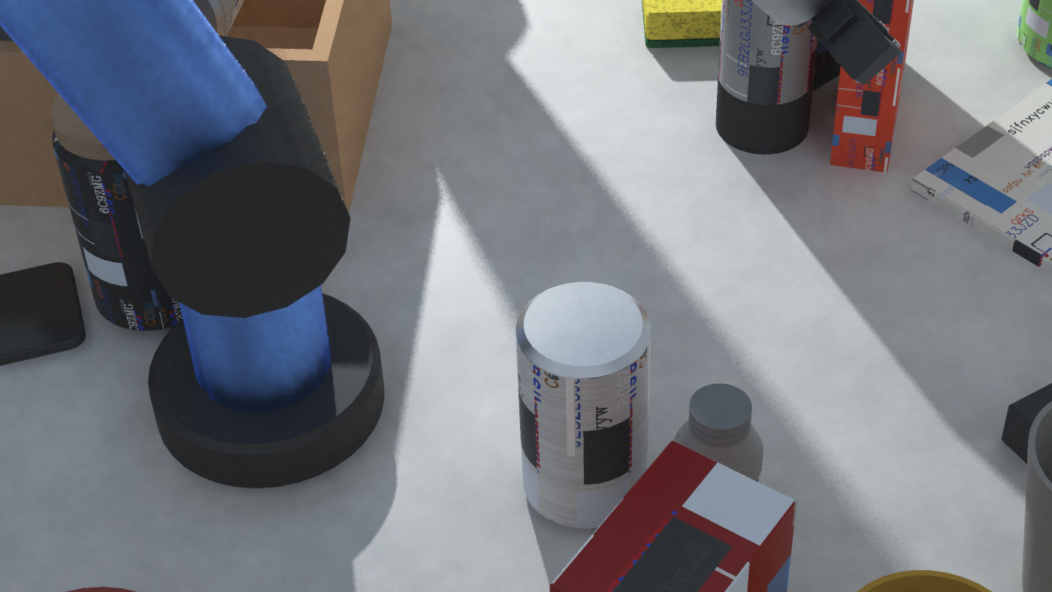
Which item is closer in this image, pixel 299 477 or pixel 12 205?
pixel 299 477

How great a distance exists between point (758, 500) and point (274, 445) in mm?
304

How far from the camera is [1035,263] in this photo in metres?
1.11

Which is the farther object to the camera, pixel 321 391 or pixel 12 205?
pixel 12 205

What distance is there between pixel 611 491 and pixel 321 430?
157 millimetres

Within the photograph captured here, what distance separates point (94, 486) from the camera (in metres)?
1.01

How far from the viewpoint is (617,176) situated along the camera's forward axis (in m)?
1.18

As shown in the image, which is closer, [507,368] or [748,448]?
[748,448]

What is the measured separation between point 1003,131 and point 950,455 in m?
0.27

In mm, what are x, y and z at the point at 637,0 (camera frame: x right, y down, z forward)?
(78, -207, 1311)

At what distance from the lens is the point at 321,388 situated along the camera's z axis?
1006mm

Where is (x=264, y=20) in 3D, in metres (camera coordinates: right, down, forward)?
(-0.180, -0.190, 1.293)

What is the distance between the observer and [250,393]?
986 millimetres

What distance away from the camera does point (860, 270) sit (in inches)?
43.67

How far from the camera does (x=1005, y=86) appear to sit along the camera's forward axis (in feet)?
4.04

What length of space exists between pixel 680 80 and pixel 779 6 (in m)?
0.33

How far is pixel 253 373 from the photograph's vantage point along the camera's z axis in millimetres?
975
